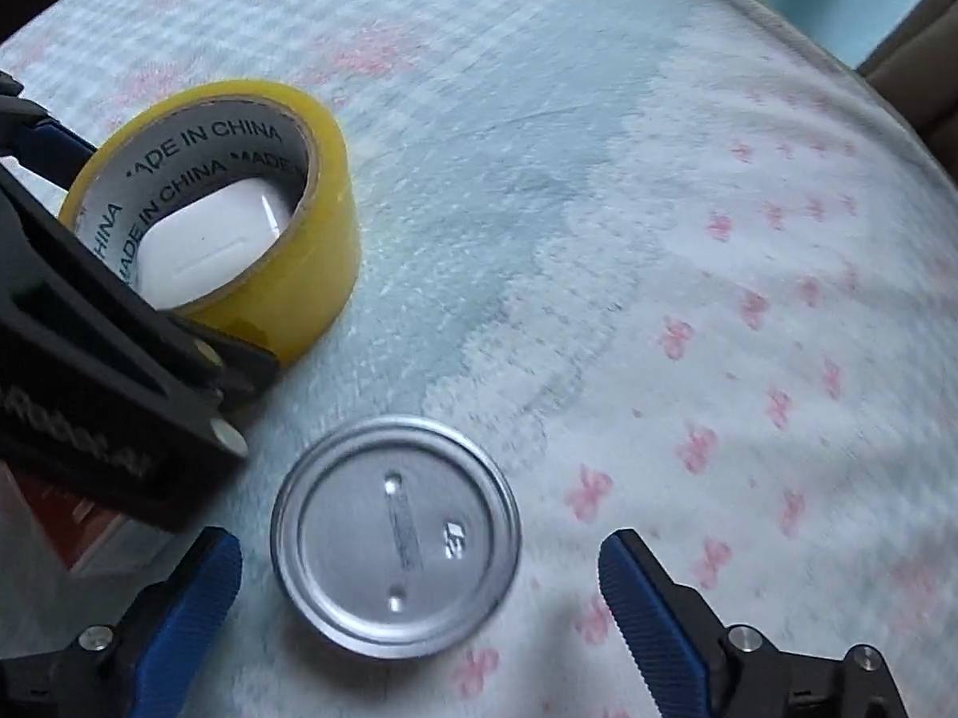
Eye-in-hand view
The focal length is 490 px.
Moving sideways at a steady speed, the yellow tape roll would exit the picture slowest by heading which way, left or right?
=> right
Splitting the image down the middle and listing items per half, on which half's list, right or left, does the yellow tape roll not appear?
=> right
